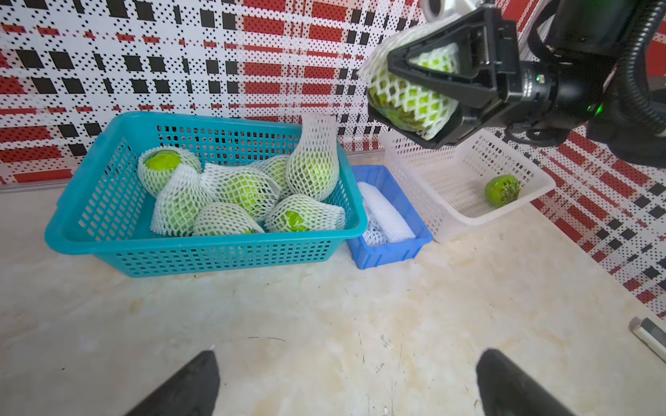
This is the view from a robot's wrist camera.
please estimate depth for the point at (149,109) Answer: ~48.0 cm
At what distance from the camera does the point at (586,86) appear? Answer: ~21.8 cm
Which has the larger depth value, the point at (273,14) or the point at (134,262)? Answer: the point at (273,14)
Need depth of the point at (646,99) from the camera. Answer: ~19.3 cm
